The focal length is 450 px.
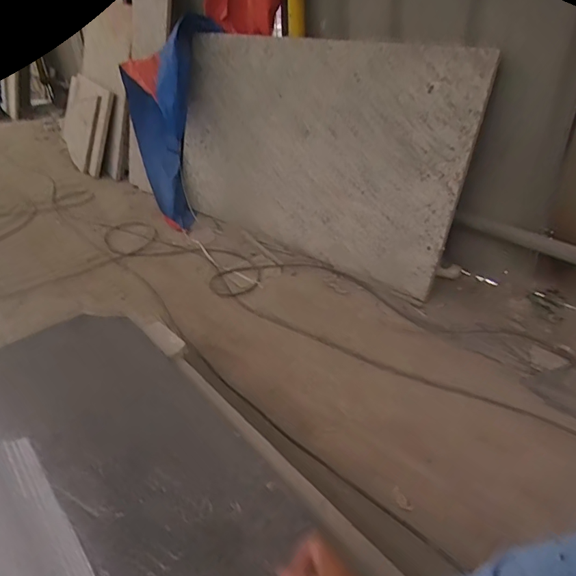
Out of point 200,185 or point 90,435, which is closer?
point 90,435

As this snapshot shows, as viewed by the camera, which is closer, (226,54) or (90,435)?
(90,435)

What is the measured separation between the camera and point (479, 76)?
124.4 centimetres

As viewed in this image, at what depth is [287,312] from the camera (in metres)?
1.549

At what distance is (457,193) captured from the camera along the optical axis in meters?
1.354

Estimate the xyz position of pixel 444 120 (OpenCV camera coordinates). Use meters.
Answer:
(0.482, -0.513, 1.373)

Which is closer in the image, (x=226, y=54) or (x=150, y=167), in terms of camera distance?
(x=226, y=54)

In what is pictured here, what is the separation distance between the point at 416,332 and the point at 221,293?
0.680 metres

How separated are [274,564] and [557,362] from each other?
0.996 metres

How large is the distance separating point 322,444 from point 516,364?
61.9 centimetres

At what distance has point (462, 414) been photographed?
1.105 metres

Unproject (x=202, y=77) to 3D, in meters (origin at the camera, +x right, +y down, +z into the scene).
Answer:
(-0.382, -0.944, 2.009)

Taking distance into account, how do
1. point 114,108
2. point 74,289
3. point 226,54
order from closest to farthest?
point 74,289 → point 226,54 → point 114,108

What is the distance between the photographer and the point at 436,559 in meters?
0.854

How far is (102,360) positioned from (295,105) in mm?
1181

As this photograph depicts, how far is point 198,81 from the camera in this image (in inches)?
80.35

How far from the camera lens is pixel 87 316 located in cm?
115.6

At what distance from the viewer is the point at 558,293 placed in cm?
146.4

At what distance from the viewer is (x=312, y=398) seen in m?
1.193

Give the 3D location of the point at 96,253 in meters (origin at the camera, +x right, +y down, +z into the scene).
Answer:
(-0.809, -0.146, 1.888)

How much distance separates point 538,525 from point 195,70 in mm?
2064

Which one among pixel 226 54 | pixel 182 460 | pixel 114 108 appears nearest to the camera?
pixel 182 460

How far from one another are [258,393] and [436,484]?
490 millimetres
